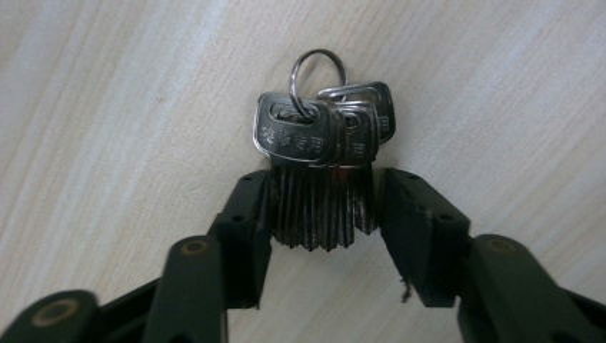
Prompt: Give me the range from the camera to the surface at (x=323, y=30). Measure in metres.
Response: approximately 0.094 m

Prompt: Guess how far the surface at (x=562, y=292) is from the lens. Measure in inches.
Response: approximately 2.1 in

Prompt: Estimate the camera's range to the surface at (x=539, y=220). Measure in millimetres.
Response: approximately 112 mm

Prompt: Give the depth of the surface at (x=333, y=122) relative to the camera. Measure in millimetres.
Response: approximately 81 mm

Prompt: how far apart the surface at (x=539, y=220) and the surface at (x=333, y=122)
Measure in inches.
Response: approximately 3.5 in

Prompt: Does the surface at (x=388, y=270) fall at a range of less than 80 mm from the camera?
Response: no

